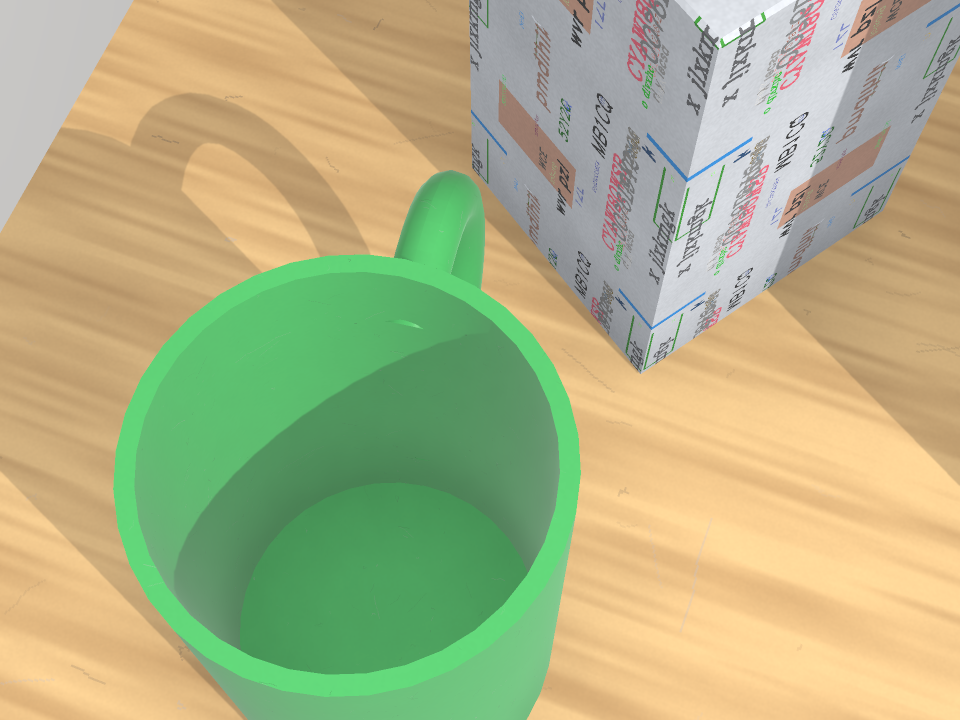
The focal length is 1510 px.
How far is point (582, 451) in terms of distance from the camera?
327 mm

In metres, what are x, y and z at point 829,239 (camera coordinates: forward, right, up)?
(0.340, 0.079, 0.027)

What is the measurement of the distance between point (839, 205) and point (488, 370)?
0.115 metres

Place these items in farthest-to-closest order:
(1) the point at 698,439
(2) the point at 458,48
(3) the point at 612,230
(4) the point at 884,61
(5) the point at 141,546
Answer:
(2) the point at 458,48 → (1) the point at 698,439 → (3) the point at 612,230 → (4) the point at 884,61 → (5) the point at 141,546

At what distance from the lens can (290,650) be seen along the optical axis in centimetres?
30.6

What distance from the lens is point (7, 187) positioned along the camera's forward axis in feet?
2.469

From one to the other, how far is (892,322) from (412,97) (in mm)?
124

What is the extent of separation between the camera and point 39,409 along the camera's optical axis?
0.331 m

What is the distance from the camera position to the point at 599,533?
12.58 inches

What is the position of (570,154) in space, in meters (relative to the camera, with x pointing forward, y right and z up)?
(0.295, 0.018, 0.040)

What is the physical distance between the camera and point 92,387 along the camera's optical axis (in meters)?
0.333

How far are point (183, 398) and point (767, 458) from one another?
144 millimetres

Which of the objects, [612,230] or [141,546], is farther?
[612,230]

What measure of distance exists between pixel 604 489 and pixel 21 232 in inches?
5.78

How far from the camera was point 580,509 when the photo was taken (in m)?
0.322

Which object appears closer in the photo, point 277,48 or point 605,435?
point 605,435

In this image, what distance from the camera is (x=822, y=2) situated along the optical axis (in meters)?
0.230
